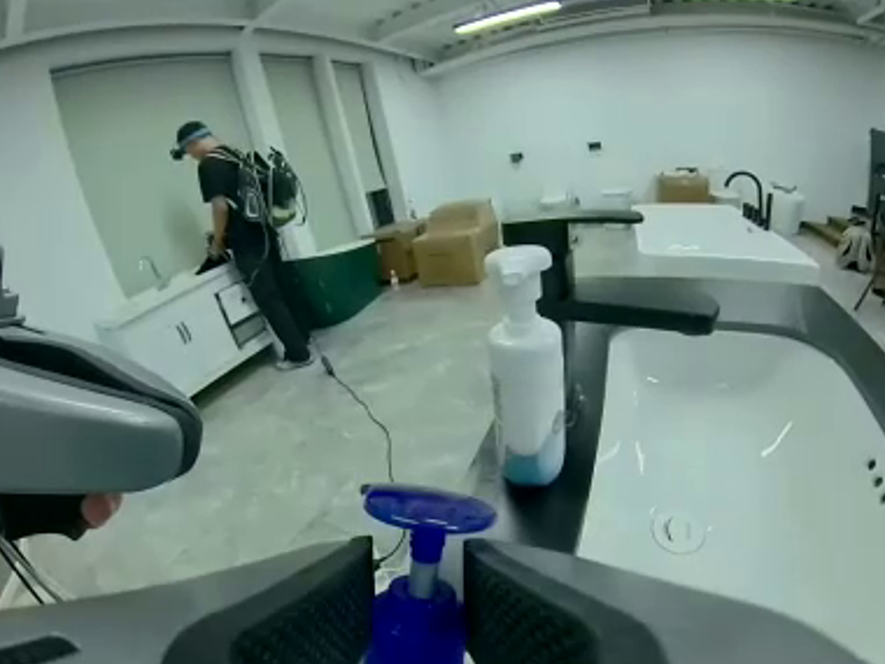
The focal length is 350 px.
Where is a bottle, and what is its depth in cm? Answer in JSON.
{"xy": [527, 355], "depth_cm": 20.7}
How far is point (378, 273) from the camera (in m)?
3.40
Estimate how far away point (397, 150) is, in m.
3.93
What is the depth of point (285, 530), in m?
1.22
